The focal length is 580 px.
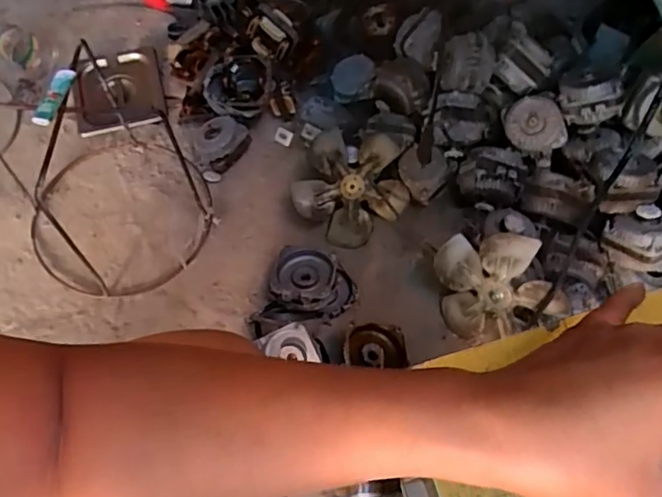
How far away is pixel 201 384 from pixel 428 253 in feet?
2.15

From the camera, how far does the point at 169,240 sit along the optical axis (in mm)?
925

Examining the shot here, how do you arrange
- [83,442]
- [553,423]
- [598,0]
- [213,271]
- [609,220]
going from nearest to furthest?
[553,423] < [83,442] < [609,220] < [213,271] < [598,0]

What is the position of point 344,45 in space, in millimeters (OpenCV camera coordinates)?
(24, -350, 1000)

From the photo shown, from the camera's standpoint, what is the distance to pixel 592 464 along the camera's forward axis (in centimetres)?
22.2

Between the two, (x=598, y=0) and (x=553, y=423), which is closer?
(x=553, y=423)

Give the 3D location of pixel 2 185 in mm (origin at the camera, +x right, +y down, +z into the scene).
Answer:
(-537, -103, 950)

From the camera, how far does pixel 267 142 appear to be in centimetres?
101.5

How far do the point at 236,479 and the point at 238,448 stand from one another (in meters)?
0.02

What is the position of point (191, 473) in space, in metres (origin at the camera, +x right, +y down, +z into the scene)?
(-0.061, 0.098, 0.254)

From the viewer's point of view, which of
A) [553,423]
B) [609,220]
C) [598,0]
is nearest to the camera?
[553,423]

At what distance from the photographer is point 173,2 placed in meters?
1.14

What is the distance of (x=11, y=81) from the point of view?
1.04 meters

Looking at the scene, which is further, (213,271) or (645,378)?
(213,271)

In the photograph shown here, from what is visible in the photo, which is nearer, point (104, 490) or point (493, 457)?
point (493, 457)

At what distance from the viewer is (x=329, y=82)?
103.9cm

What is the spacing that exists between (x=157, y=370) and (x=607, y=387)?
193 millimetres

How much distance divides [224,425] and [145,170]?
80.3 cm

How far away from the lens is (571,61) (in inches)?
34.00

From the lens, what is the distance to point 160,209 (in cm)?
93.0

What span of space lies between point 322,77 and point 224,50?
186 mm

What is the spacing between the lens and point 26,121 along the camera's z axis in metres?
1.01

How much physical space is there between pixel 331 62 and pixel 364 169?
0.809ft
